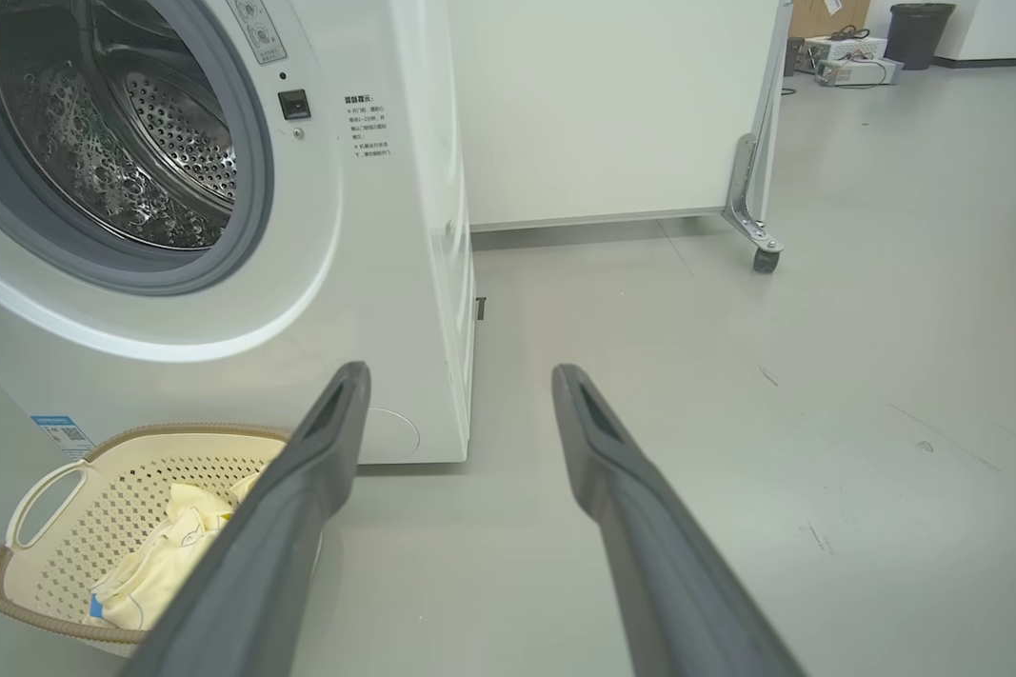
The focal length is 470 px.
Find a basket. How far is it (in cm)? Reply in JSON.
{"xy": [43, 570], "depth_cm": 44.3}
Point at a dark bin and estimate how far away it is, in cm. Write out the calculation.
Location: (919, 18)
Edge pixels: (888, 31), (940, 38)
Span in pixels = sqrt((940 - 888)^2 + (38 - 31)^2) = 52 px
Actual span: about 23.7 cm
Distance = focal length * actual span / span in pixels = 470 * 23.7 / 52 = 214.2 cm
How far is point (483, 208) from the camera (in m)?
1.006
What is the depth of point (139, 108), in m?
0.653
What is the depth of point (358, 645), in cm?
45.1
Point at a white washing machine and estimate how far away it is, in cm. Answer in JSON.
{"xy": [165, 156], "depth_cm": 65.5}
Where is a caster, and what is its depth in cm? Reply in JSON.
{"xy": [766, 259], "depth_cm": 86.8}
